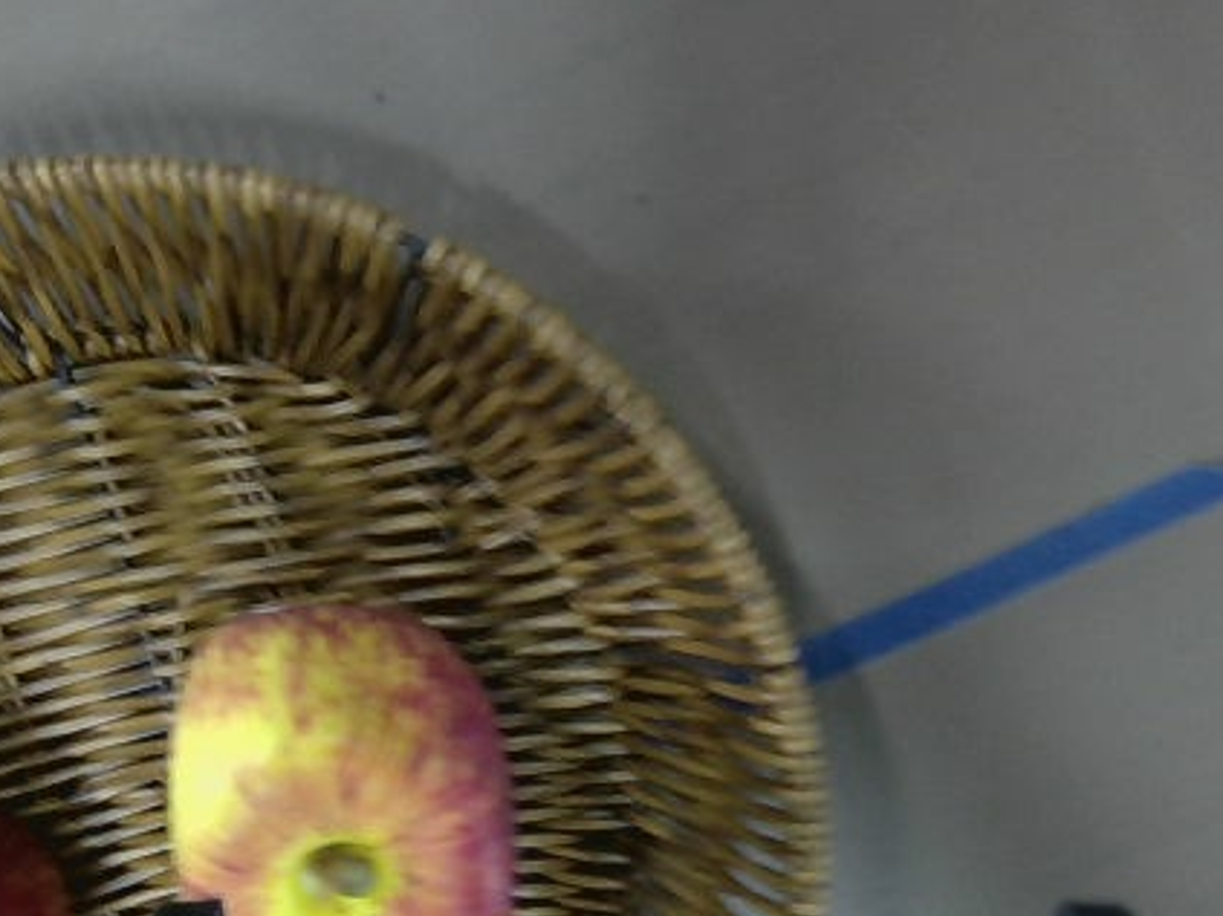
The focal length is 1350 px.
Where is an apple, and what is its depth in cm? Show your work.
Location: (339, 775)
Opposite edges: (173, 832), (510, 806)
Size in the image = sqrt((510 - 173)**2 + (832 - 806)**2) = 338 px
True size ~ 6.1 cm
Depth = focal length * true size / size in the image = 1350 * 6.1 / 338 = 24.4 cm
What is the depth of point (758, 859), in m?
0.274
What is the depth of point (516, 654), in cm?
29.0
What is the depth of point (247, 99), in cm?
27.1
